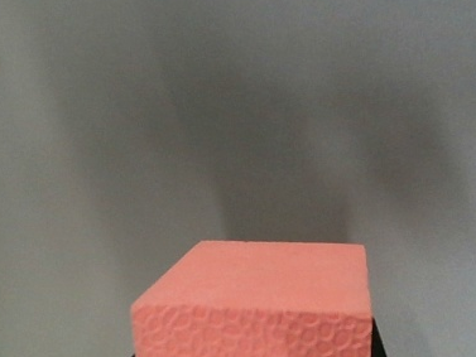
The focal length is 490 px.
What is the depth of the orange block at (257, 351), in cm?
11.9
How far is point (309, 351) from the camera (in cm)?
11.5
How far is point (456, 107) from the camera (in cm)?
21.9
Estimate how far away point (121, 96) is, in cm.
27.8
